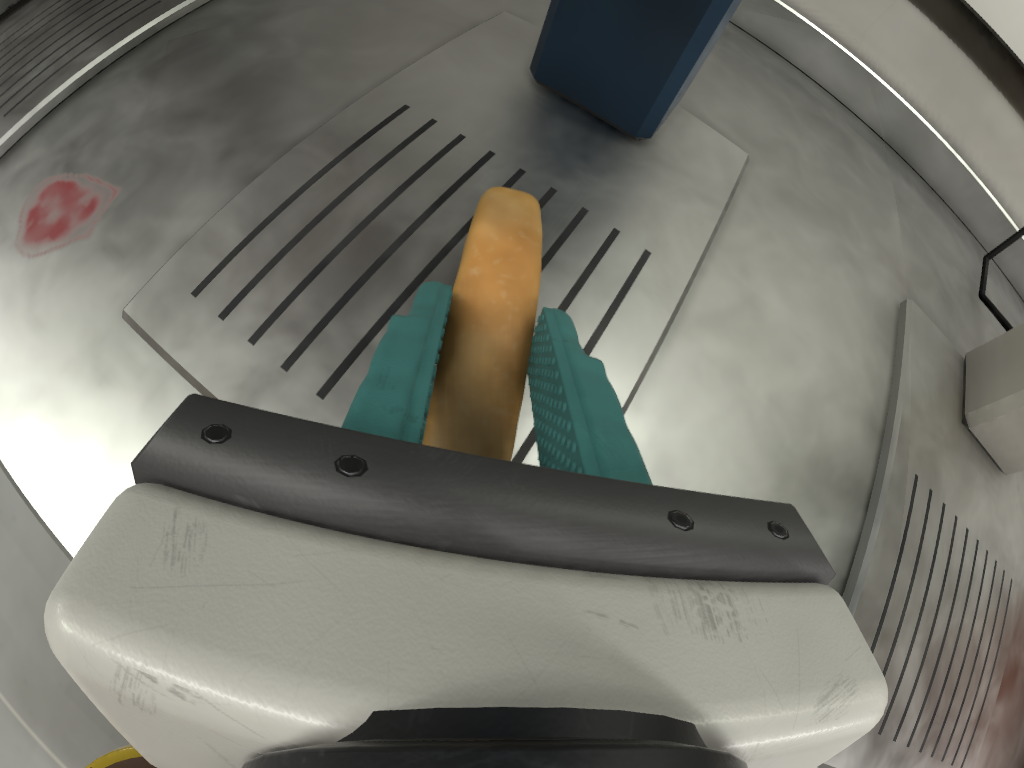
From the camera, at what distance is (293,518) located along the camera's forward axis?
0.058 metres

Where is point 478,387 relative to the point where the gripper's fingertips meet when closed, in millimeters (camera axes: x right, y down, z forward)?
(-3, 23, -13)

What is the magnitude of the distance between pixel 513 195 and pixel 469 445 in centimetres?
10.9

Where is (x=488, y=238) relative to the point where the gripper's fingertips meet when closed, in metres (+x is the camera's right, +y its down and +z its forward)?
(-0.001, -0.035, 0.008)

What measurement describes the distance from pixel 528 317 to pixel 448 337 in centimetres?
3.1

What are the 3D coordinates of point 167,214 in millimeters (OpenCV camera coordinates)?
(-186, -92, 220)

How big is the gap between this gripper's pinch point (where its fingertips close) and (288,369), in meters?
0.086

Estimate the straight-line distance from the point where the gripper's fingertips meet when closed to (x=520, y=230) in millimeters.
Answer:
44

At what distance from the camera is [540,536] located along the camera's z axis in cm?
6.5

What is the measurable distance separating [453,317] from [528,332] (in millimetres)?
28

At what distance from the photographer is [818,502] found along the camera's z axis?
0.245 m

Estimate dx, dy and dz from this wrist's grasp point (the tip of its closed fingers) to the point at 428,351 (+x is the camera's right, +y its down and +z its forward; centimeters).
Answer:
(-1.3, 1.3, -5.7)

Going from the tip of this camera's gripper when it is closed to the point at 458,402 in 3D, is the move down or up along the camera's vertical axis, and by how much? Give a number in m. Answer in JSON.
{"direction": "down", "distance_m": 0.028}

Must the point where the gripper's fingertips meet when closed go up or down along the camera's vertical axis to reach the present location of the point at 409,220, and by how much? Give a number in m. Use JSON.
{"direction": "up", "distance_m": 0.057}

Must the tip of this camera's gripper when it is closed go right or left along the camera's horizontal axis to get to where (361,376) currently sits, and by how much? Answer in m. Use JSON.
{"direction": "left", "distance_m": 0.054}

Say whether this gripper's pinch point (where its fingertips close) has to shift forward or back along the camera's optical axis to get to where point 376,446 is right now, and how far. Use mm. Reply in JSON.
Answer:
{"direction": "back", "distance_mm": 112}

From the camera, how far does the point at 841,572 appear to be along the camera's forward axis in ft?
0.766

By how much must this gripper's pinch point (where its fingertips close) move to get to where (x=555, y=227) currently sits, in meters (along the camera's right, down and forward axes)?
(0.030, -0.058, 0.064)

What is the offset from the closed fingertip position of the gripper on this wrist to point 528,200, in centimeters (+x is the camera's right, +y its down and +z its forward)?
(1.5, -5.7, 2.2)

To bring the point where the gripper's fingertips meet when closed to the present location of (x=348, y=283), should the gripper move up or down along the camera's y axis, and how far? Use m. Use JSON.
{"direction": "up", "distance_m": 0.023}
